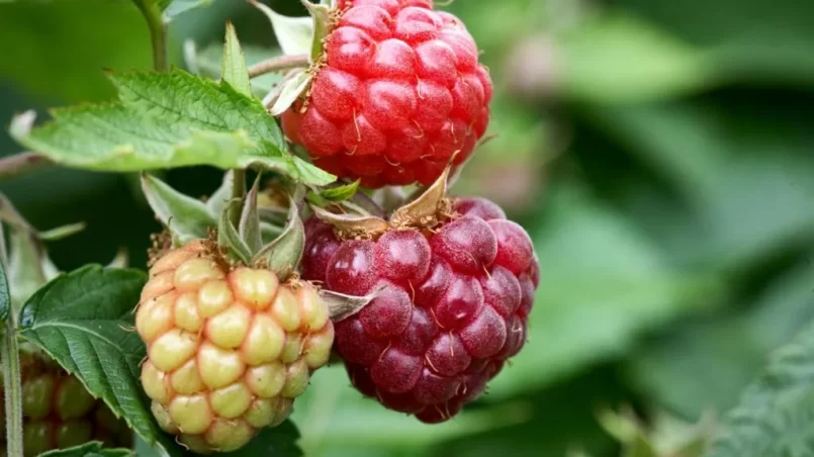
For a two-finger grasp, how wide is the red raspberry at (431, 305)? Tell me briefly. Somewhere near 2.0 centimeters.
